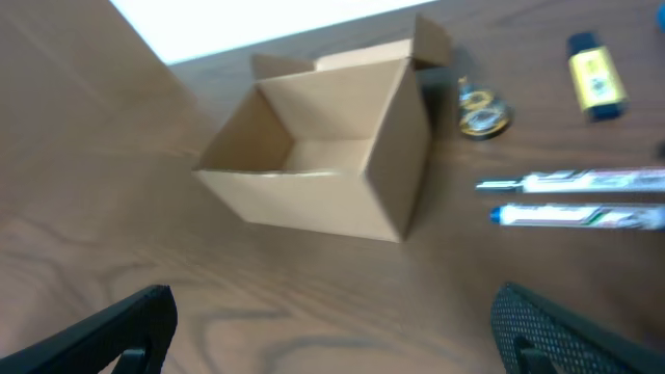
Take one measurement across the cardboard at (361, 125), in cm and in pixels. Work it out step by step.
True span: about 21.3 cm
Edge pixels: (245, 97), (430, 142)
Span in the image = sqrt((430 - 245)^2 + (142 - 97)^2) = 190 px
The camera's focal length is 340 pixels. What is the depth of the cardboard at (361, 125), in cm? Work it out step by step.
Distance = focal length * true span / span in the image = 340 * 21.3 / 190 = 38.1 cm
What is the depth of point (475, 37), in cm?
44.3
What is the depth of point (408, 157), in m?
0.303
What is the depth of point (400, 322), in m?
0.258
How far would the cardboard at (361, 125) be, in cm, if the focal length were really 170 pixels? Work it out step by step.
Distance = focal length * true span / span in the image = 170 * 21.3 / 190 = 19.1 cm
